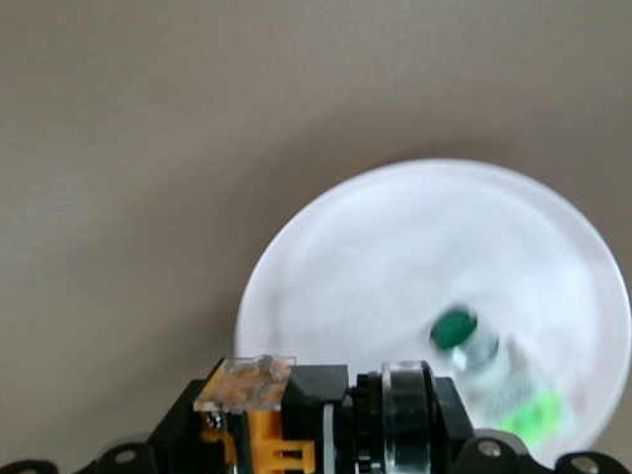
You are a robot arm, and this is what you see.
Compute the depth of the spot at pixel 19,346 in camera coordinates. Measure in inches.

10.9

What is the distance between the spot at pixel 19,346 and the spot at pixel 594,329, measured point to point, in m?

0.299

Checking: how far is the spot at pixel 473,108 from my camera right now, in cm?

21.4

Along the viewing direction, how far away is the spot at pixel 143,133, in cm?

23.3

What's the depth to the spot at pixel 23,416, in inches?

11.5

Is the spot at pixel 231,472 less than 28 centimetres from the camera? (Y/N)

Y.

